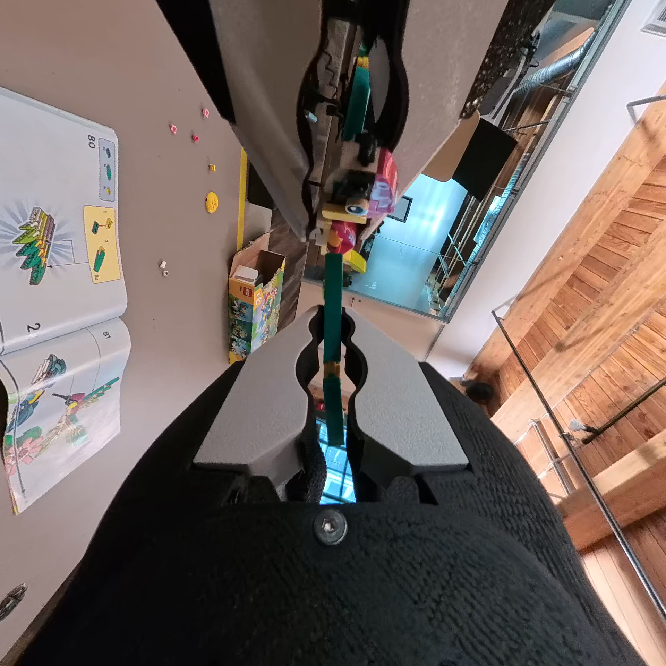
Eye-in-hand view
Give the depth of the spot at pixel (393, 232) relative to the camera.
=> about 3848 mm
I'd like the distance from the camera to the spot at pixel (631, 93).
=> about 2666 mm
Is it the spot at pixel (22, 369) or the spot at pixel (423, 307) that's closer to the camera?
=> the spot at pixel (22, 369)
